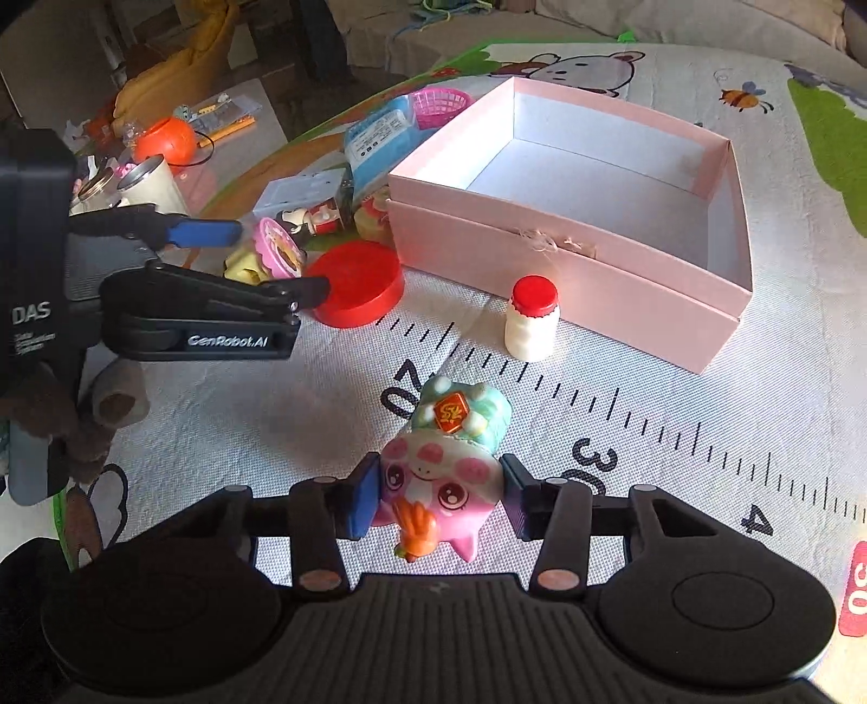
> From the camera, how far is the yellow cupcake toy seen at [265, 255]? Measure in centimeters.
Around 22.3 cm.
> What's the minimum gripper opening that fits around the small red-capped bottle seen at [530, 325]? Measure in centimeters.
Around 2.7 cm.
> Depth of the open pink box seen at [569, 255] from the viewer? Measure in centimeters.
Around 19.0 cm.
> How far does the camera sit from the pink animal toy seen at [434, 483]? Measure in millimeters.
Around 121 mm.
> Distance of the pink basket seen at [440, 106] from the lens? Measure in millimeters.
Around 363 mm.
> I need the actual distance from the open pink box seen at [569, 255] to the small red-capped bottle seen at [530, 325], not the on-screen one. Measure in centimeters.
Around 4.1 cm.
